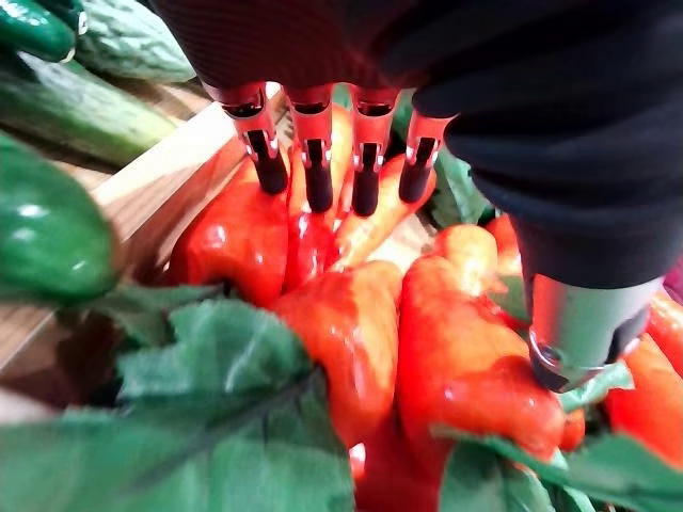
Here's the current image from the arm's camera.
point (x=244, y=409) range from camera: 8.8 cm.
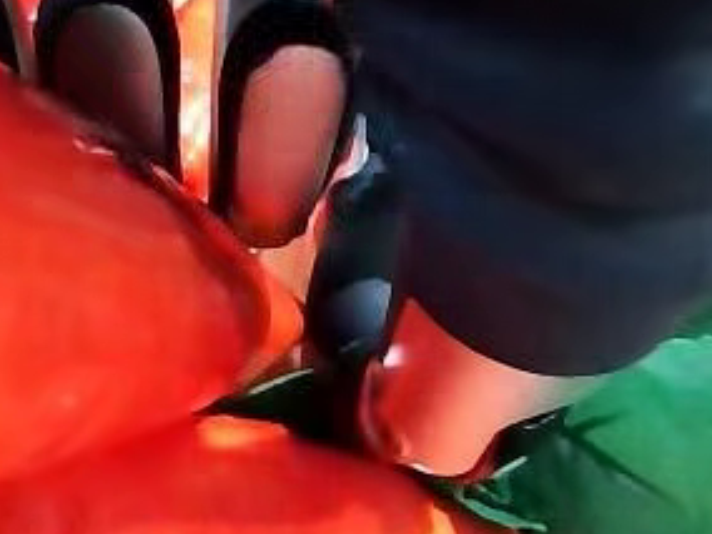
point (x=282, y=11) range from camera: 9.2 cm.
